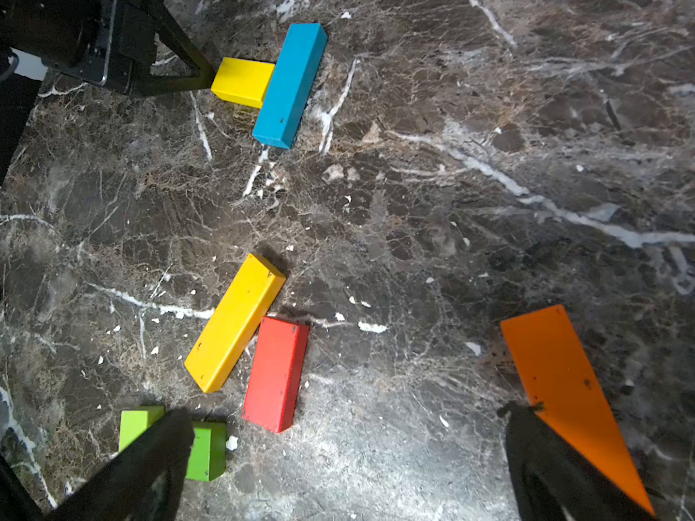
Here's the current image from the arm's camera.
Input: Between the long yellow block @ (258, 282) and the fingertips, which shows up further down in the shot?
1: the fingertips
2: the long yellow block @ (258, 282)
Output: 1: the fingertips
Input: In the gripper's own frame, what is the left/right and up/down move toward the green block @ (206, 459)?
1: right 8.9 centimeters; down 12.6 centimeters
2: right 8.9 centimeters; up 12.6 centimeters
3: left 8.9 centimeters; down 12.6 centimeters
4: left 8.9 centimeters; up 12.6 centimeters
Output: 3: left 8.9 centimeters; down 12.6 centimeters
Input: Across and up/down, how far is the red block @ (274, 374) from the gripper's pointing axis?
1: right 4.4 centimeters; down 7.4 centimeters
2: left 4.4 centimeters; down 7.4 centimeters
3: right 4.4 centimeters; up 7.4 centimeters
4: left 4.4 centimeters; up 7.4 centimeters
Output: 2: left 4.4 centimeters; down 7.4 centimeters
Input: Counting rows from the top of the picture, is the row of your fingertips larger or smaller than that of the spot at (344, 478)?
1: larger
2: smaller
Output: 2: smaller
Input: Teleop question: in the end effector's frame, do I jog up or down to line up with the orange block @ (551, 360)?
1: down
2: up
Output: 1: down
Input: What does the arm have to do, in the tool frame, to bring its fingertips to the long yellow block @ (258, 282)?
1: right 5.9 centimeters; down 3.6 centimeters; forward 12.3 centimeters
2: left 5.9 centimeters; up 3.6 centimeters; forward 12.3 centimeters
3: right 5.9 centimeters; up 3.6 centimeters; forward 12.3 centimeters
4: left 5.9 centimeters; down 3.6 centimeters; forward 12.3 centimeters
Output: 4: left 5.9 centimeters; down 3.6 centimeters; forward 12.3 centimeters
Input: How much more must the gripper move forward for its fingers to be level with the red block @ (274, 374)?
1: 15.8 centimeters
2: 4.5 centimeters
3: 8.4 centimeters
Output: 3: 8.4 centimeters
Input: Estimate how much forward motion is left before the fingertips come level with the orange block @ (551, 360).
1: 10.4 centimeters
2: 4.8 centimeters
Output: 2: 4.8 centimeters
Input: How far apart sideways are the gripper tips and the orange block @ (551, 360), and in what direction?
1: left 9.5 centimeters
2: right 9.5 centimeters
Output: 2: right 9.5 centimeters
